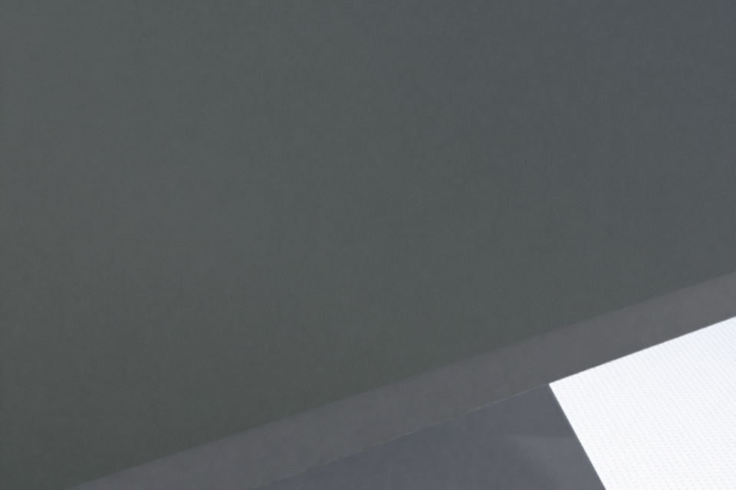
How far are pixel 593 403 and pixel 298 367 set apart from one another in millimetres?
1851

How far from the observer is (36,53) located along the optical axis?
0.592 ft

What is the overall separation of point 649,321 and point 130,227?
12.9 centimetres

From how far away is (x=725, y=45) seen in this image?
0.909 feet

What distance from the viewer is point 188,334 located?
0.208 m

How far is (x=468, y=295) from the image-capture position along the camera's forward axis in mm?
246

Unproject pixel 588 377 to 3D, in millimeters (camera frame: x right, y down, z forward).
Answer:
(338, 203, 2124)

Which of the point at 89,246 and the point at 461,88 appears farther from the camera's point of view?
the point at 461,88

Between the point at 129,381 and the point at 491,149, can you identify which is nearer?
the point at 129,381

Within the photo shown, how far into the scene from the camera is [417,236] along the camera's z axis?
0.234m

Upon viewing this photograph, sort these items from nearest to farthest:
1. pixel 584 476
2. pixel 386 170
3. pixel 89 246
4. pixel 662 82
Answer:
1. pixel 89 246
2. pixel 386 170
3. pixel 662 82
4. pixel 584 476

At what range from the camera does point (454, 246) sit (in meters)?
0.241

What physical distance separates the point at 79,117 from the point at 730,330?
2239 mm

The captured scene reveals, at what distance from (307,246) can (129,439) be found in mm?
41

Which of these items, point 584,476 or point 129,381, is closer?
point 129,381

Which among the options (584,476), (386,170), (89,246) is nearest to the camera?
(89,246)

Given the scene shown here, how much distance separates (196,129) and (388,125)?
37 mm

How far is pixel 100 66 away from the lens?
18.7 centimetres

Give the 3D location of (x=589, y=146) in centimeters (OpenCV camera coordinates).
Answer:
(4.1, -1.8, 25.8)

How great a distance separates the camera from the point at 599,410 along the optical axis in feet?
6.588

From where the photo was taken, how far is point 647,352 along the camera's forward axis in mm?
2223

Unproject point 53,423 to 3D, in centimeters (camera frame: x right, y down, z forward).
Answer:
(-4.5, 2.5, 19.7)

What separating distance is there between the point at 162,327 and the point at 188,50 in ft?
0.134
